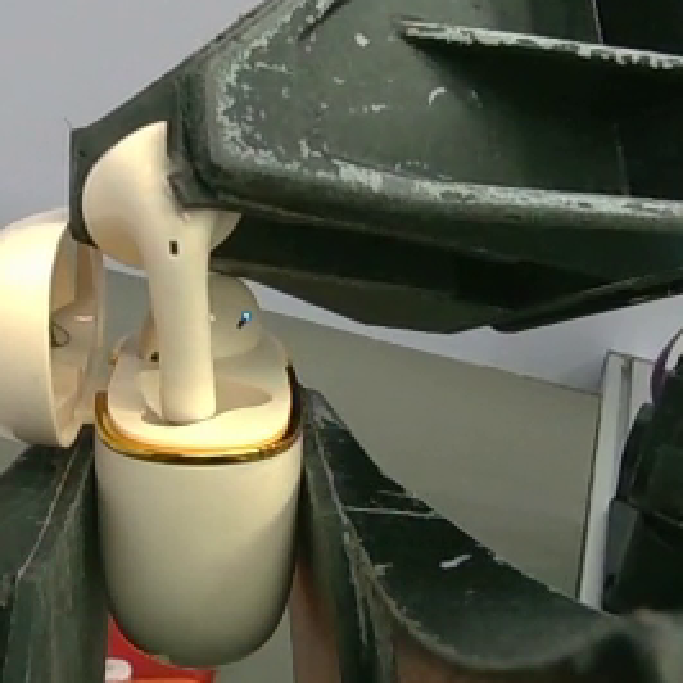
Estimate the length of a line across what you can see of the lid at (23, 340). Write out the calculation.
Physical size ≈ 2.4 cm
Opposite edges: (23, 222), (23, 440)
Size in the image = 440 - 222 = 218 px
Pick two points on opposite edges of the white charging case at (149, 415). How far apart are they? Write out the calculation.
Physical size ≈ 5.1 cm
Opposite edges: (14, 224), (283, 603)
Size in the image = √((283 - 14)² + (603 - 224)²) = 465 px
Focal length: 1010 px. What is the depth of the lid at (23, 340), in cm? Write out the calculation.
Distance from the camera = focal length × physical size / size in the image = 1010 × 2.4 / 218 = 11.1 cm
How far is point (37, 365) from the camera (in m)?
0.103
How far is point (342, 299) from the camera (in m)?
0.145
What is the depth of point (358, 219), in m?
0.108
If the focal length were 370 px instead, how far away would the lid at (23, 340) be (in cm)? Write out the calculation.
Distance from the camera = focal length × physical size / size in the image = 370 × 2.4 / 218 = 4.1 cm
